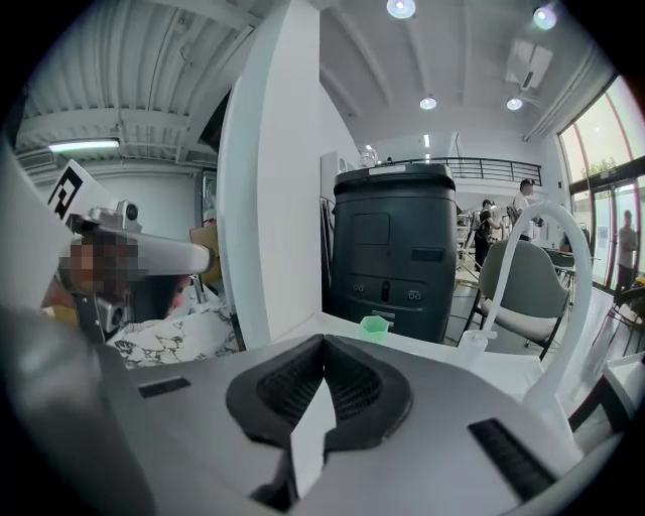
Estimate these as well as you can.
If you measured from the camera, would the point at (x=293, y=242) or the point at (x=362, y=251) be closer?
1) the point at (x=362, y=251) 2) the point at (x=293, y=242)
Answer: 2)
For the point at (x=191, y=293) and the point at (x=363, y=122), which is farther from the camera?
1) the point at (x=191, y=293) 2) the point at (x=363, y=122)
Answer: 2)
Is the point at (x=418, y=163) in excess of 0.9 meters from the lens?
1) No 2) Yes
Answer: 1)
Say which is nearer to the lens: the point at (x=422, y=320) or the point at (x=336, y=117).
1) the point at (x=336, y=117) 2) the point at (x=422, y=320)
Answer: 2)
